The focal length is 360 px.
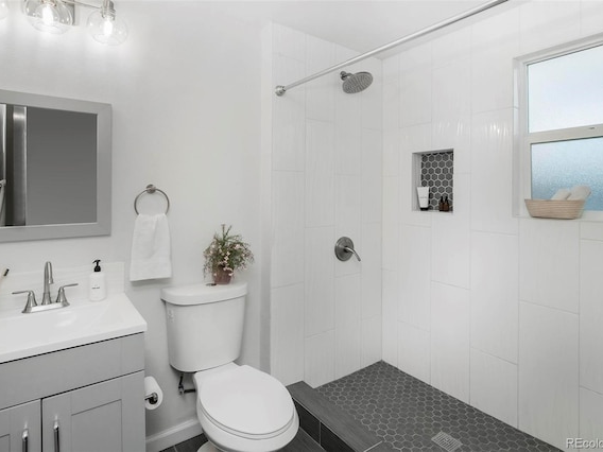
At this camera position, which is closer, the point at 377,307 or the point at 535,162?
the point at 535,162

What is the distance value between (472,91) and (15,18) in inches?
88.8

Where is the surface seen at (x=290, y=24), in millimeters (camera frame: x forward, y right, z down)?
(2105, -66, -1170)

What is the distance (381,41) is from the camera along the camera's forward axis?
2360mm

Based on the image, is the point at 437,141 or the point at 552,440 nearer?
the point at 552,440

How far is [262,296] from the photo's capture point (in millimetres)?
2180

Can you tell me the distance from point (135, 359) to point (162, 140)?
41.6 inches

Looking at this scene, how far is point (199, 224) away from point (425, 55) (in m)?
1.78

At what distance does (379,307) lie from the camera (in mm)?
2669

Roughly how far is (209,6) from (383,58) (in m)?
1.26

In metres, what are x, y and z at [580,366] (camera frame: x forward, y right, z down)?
(1.73, 1.31, 0.66)

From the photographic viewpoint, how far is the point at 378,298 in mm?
2657

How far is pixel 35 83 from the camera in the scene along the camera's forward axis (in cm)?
151

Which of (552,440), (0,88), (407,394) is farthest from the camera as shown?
(407,394)

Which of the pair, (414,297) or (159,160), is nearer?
(159,160)

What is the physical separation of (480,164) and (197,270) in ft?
5.55

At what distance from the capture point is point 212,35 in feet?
6.47

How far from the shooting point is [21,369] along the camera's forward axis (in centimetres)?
114

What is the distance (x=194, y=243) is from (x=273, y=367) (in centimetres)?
86

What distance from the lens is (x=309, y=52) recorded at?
223cm

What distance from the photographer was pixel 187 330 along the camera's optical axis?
1.76 m

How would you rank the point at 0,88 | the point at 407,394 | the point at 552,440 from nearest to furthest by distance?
the point at 0,88
the point at 552,440
the point at 407,394

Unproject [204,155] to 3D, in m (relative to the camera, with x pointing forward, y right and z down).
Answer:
(1.96, -0.53, -0.38)
